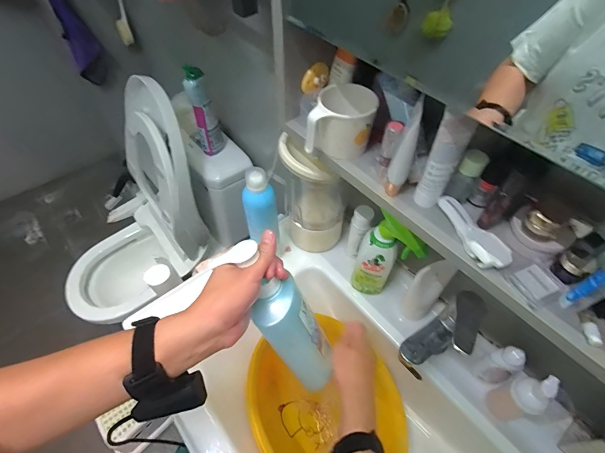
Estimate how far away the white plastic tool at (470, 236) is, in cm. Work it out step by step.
Opposite edges: (438, 199), (508, 266)
Real size parallel to the image plane ≈ 10.7 cm
Size in the image = √((508 - 438)² + (266 - 199)²) = 97 px
Focal length ≈ 320 px
Distance from the camera = focal length × real size / size in the image = 320 × 10.7 / 97 = 35.3 cm
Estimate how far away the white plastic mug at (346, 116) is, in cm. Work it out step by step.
Opposite edges: (341, 84), (341, 160)
Real size parallel to the image plane ≈ 10.1 cm
Size in the image = 160 - 84 = 76 px
Distance from the camera = focal length × real size / size in the image = 320 × 10.1 / 76 = 42.5 cm
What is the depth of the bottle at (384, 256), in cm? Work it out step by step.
Opposite edges: (407, 228), (357, 290)
Real size parallel to the image plane ≈ 14.1 cm
Size in the image = √((407 - 357)² + (290 - 228)²) = 80 px
Distance from the camera = focal length × real size / size in the image = 320 × 14.1 / 80 = 56.4 cm
